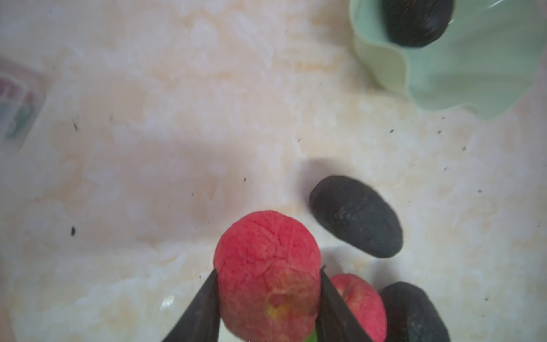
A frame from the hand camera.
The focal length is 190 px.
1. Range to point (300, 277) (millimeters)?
Roughly 77 mm.
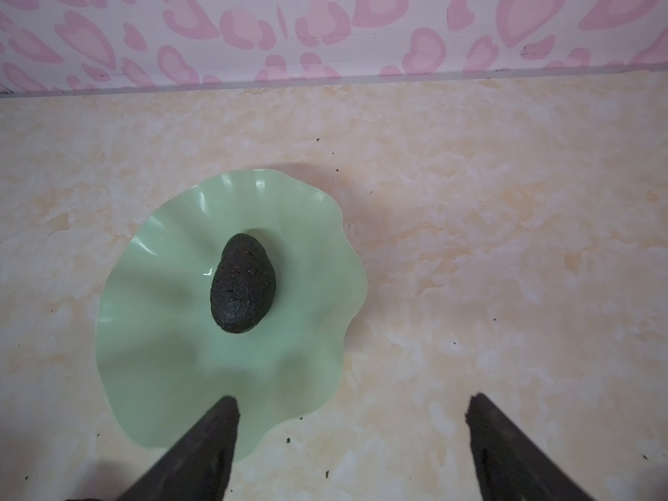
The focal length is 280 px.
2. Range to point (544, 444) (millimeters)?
Roughly 210 mm.
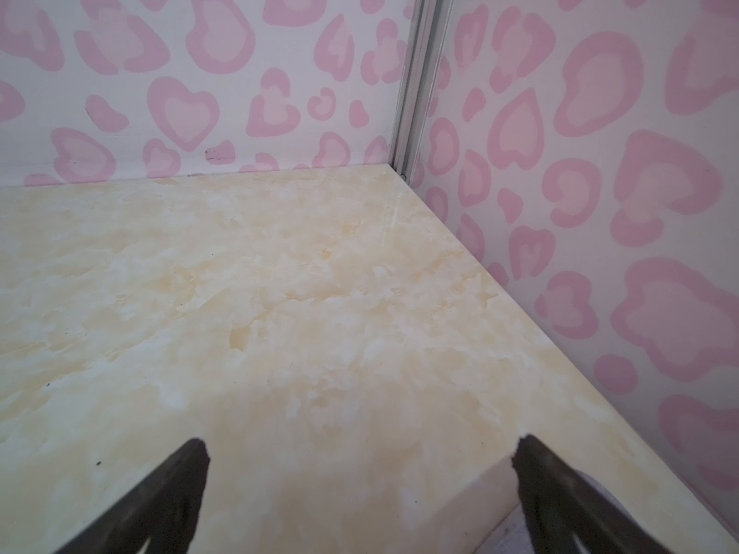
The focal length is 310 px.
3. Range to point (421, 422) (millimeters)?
Roughly 199 mm.
